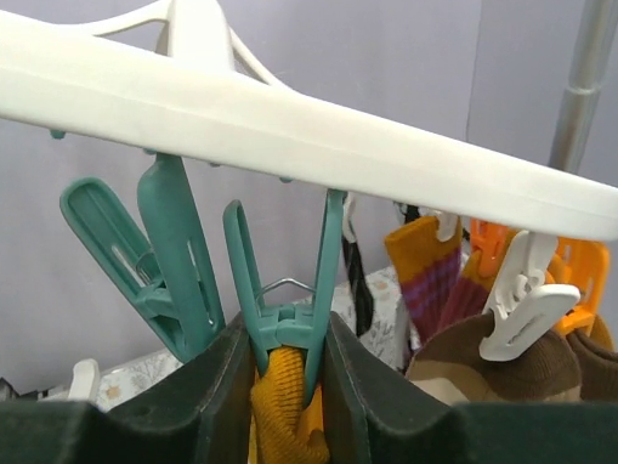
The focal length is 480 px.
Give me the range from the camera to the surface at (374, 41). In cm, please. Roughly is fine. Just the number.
58
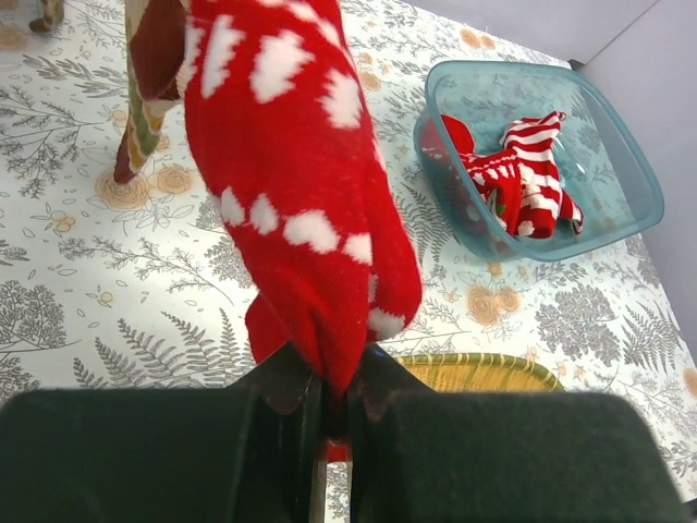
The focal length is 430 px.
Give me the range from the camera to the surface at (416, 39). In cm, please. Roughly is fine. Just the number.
60
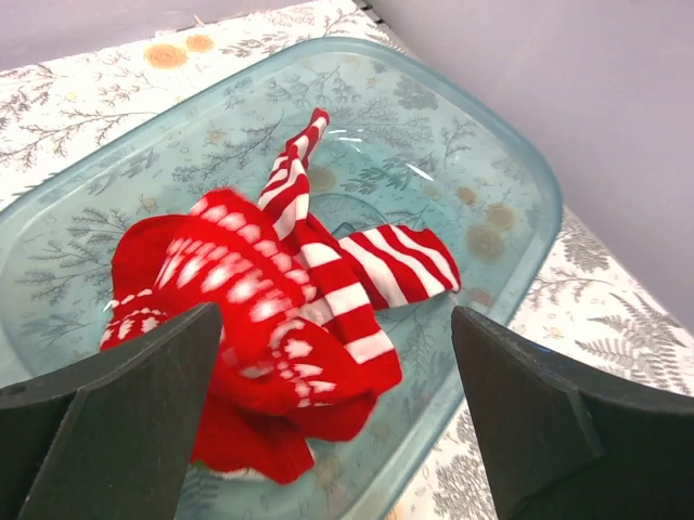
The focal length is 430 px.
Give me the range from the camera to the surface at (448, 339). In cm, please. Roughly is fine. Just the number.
33
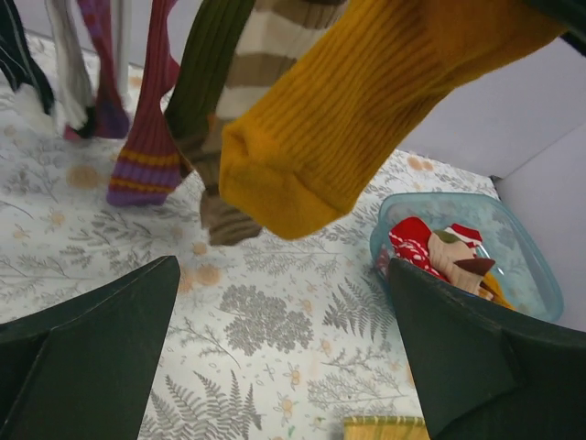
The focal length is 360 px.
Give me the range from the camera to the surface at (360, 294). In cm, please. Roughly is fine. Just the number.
55
